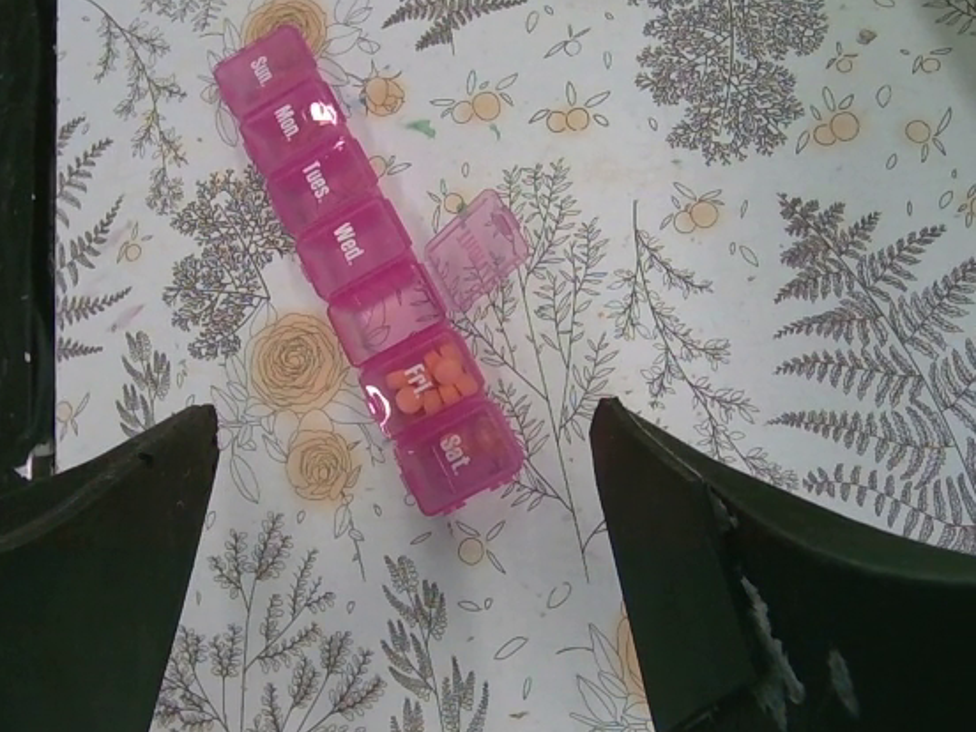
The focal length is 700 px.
Follow the gripper's pointing line: does it get within 0.02 metres of the lid at <474, 253>? (yes/no)

No

How far must the end effector move forward until its tips are level with the lid at <474, 253>?

Around 0.089 metres

